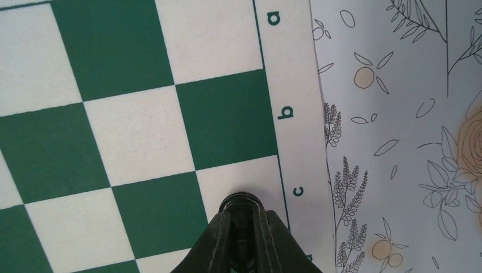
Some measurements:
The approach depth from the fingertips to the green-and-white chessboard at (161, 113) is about 1 in.
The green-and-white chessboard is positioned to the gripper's left.
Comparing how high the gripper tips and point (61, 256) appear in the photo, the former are higher.
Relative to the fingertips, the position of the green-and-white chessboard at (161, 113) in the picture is higher.
